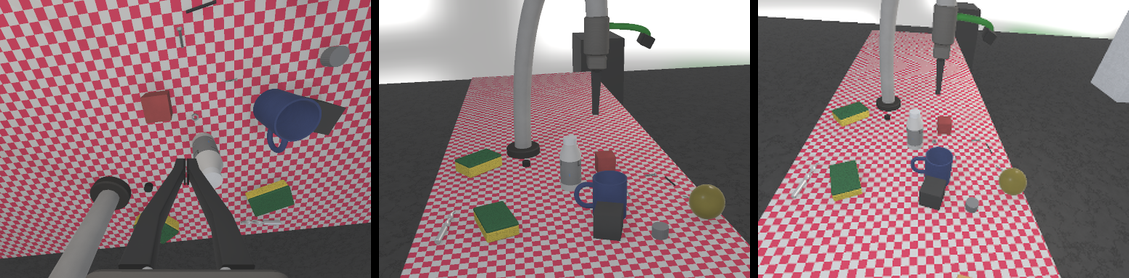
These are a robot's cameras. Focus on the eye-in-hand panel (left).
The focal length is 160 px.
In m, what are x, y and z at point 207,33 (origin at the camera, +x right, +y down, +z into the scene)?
(0.035, -0.166, 0.259)

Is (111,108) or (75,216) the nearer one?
(111,108)

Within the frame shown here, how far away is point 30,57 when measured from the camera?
0.886 feet

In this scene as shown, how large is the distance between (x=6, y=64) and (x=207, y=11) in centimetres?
34.1

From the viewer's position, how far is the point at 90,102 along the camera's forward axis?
30.3 cm

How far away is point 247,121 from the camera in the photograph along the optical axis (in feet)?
1.064

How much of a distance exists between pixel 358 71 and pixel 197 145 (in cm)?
31.0

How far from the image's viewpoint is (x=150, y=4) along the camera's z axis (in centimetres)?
24.2

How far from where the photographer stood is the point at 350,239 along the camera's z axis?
1572 mm

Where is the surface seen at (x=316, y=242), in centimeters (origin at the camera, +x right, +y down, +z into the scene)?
(126.7, 100.1, 158.4)

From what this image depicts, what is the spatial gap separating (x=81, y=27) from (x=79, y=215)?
428 millimetres

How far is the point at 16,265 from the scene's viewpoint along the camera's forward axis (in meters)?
1.677

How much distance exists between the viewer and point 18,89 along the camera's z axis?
29.2 cm

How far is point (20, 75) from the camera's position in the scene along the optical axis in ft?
0.925

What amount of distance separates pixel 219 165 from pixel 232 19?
0.225m

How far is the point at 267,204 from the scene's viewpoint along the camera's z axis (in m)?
0.386

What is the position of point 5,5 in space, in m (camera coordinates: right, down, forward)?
(-0.264, -0.194, 0.240)

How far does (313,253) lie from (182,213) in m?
2.037

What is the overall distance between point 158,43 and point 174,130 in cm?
15.4

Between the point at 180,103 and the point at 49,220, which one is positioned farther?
the point at 49,220
